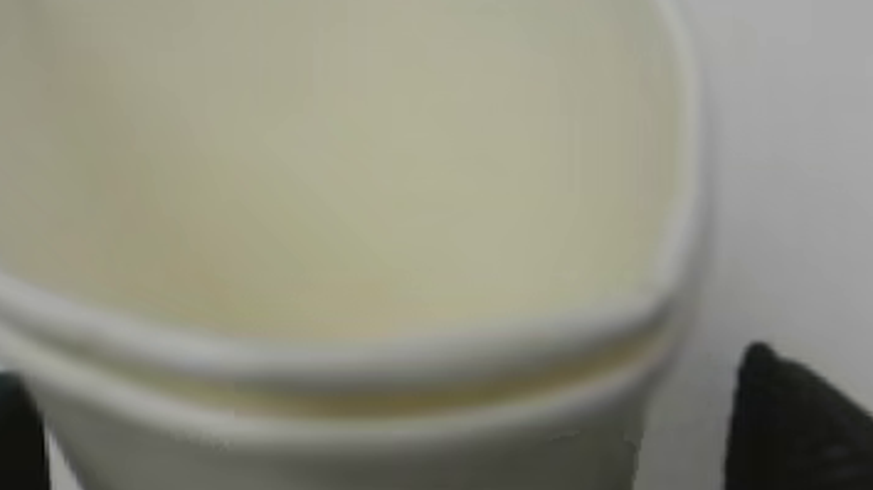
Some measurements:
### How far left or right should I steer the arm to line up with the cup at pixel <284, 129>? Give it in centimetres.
1.1 centimetres left, approximately.

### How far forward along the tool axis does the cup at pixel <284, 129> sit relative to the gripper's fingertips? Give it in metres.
Roughly 0.037 metres.

